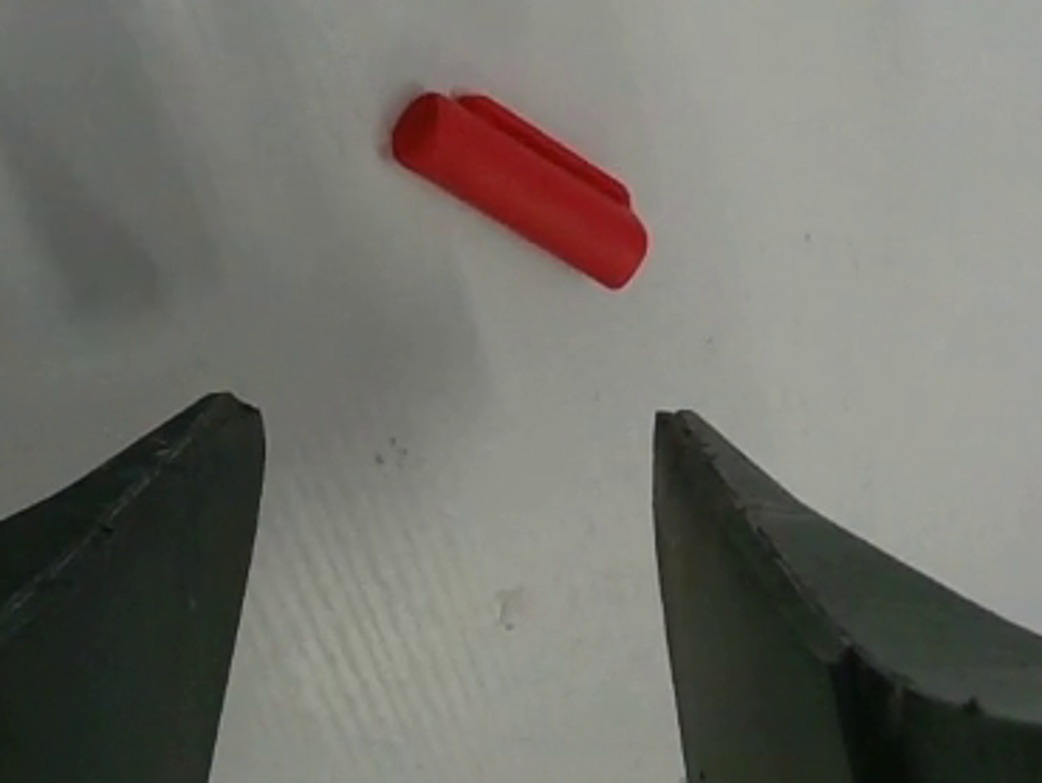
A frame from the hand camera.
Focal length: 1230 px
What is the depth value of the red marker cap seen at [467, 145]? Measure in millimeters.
roughly 164 mm
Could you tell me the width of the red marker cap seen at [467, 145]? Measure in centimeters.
roughly 1.4 cm
